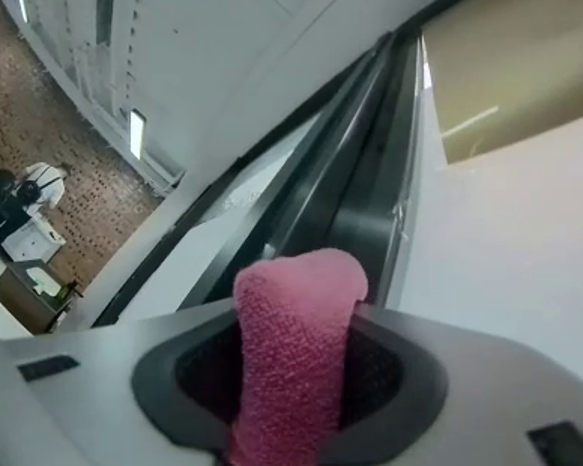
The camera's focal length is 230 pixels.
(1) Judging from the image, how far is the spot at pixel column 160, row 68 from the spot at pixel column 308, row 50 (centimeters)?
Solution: 182.3 cm
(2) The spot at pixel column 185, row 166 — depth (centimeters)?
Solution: 304.1 cm
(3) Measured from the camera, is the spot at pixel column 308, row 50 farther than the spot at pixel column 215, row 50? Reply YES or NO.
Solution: NO
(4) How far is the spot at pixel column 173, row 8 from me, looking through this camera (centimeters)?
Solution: 117.5 cm
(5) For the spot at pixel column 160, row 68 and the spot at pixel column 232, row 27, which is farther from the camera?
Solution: the spot at pixel column 160, row 68
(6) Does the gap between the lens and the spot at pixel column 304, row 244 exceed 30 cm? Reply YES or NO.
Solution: NO
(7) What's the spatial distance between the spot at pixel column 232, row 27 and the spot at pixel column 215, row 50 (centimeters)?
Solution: 27.7 cm
